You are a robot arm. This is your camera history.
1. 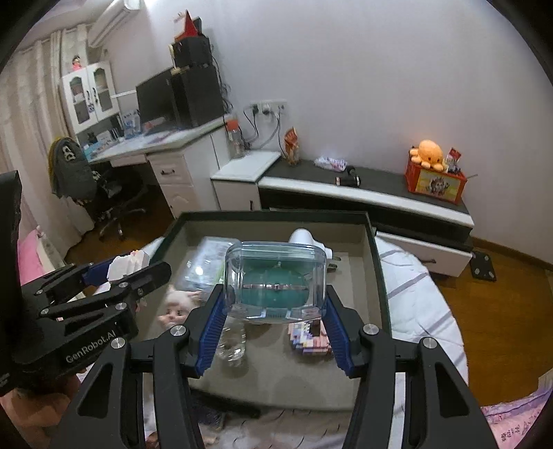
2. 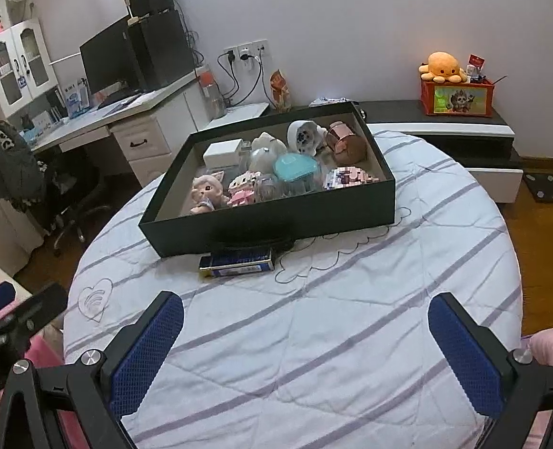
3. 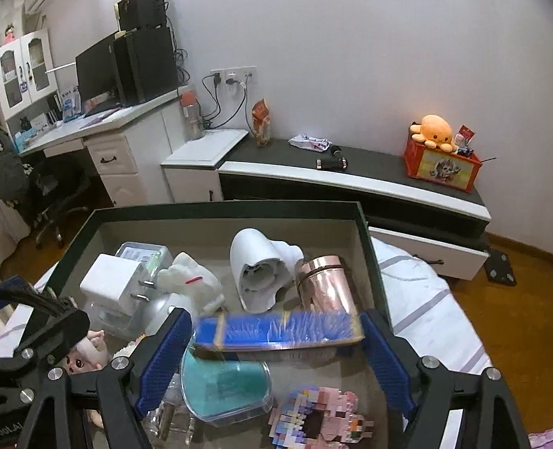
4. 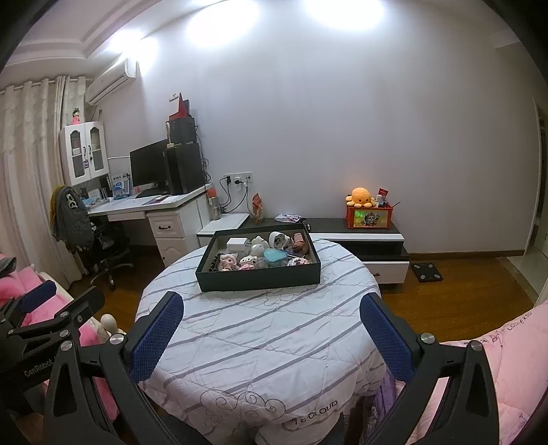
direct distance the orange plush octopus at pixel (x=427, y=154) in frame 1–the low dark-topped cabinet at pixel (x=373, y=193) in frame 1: 36 centimetres
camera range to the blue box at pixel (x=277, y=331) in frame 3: 10 centimetres
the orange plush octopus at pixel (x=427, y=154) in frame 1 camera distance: 78 centimetres
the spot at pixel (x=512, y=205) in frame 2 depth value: 108 centimetres
